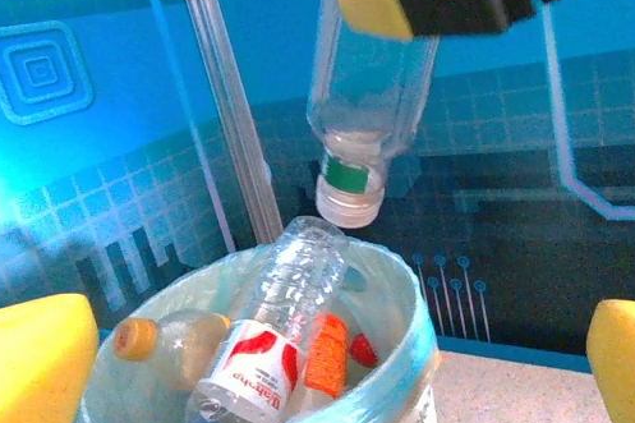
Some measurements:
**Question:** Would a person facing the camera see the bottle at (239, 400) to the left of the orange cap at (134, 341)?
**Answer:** Yes.

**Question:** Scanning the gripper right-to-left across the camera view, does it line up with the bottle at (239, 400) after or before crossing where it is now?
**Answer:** After.

